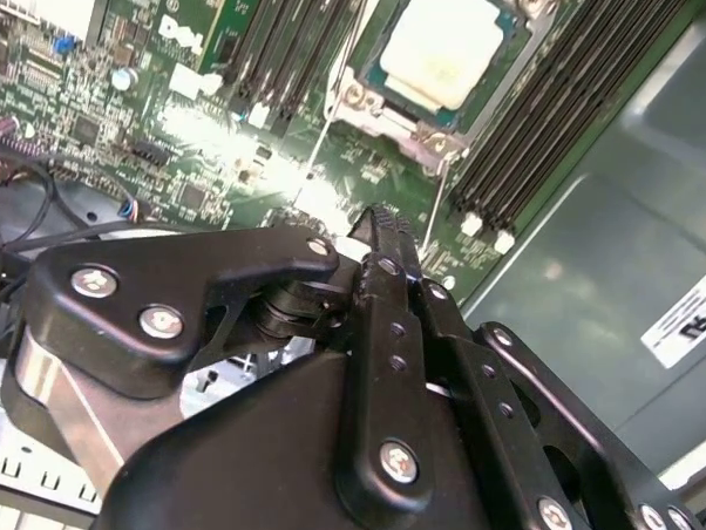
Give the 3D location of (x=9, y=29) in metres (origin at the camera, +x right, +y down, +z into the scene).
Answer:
(-0.153, -0.105, 0.203)

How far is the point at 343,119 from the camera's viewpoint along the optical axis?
222 mm

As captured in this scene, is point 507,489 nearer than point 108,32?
Yes

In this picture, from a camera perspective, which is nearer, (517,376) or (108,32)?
(517,376)

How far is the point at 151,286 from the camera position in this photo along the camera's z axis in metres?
0.074

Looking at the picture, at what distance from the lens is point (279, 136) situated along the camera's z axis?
8.93 inches

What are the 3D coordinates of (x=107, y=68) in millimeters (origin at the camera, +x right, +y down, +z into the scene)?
(-113, -91, 211)

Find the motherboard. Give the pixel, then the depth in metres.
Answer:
(214, 135), 0.227 metres

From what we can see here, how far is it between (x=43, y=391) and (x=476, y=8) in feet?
0.666

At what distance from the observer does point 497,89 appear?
214 mm

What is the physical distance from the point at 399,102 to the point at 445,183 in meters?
0.048

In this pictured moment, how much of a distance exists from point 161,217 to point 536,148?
0.196 meters

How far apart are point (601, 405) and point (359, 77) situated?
0.540ft

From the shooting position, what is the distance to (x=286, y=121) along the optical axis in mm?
209

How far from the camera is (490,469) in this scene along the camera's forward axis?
0.240 feet

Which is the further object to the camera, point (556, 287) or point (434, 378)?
point (556, 287)

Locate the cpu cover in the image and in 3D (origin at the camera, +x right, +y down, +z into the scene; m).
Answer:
[398,116], at (0.021, -0.069, 0.216)

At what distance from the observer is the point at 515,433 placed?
3.14 inches

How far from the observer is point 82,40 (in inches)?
8.01
